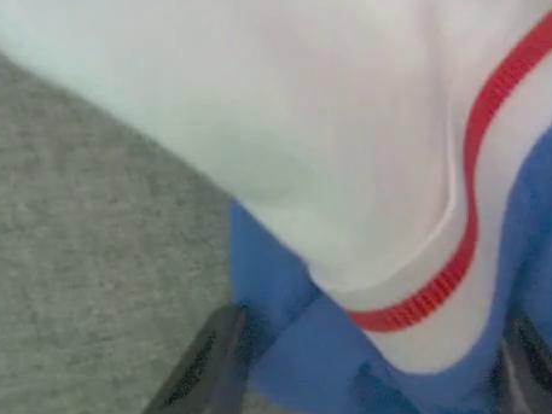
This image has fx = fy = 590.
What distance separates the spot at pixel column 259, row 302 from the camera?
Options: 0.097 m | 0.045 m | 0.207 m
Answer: 0.097 m
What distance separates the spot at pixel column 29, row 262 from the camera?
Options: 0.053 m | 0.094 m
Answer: 0.094 m
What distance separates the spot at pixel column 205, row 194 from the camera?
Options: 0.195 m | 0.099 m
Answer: 0.099 m
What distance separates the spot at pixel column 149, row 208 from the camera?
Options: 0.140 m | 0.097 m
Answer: 0.097 m
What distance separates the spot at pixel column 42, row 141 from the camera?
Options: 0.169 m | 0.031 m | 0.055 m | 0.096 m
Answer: 0.096 m
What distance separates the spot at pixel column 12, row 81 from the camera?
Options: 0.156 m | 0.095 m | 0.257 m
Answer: 0.095 m
